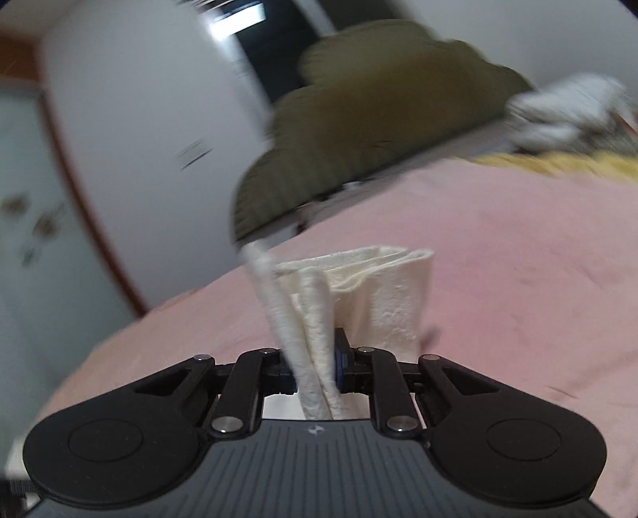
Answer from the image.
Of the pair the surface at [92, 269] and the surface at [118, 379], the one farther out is the surface at [92, 269].
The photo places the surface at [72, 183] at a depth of 1.34 metres.
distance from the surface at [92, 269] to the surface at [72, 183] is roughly 0.59 metres
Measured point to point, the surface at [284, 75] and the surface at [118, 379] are 1.53 metres apart.
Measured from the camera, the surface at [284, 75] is 1.33 metres away.
